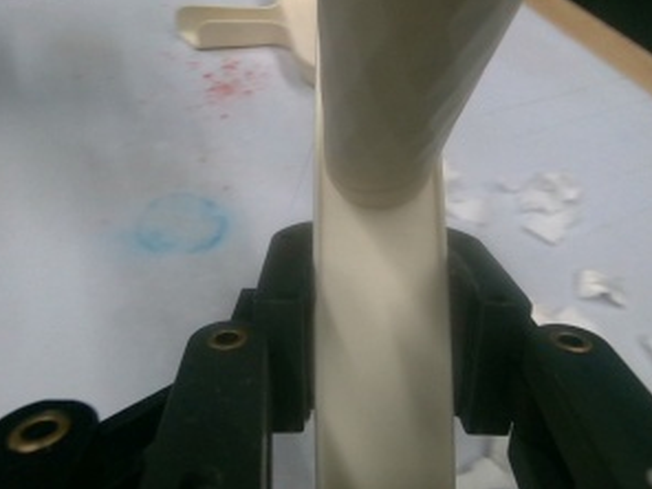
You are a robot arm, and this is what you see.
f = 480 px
**dist the spot at column 38, row 227 to the spot at column 78, row 236? Answer in metres. A rough figure will do.**
0.02 meters.

**How far off is the spot at column 38, row 227 from whoever took this picture?
[A] 0.09 meters [B] 0.26 meters [C] 0.15 meters**
[B] 0.26 meters

**Which one is closer to the lens, the spot at column 353, row 366 or the spot at column 212, row 289, in this image?
[A] the spot at column 212, row 289 [B] the spot at column 353, row 366**
[B] the spot at column 353, row 366

**The spot at column 448, row 313 vs the spot at column 128, row 203: is the first one farther from the camera?
[A] No [B] Yes**
[A] No

**What distance is there between the spot at column 448, row 313 and the spot at column 212, row 289?
[A] 0.38 meters [B] 0.17 meters [C] 0.08 meters [D] 0.82 meters**
[B] 0.17 meters

**How far from the camera would you say the spot at column 78, row 236 is?
[A] 0.12 meters [B] 0.55 meters [C] 0.26 meters**
[C] 0.26 meters

**What's the z-distance of the spot at column 227, row 238 from the camera?
[A] 0.26 meters [B] 0.52 meters [C] 1.02 meters [D] 0.13 meters**
[A] 0.26 meters

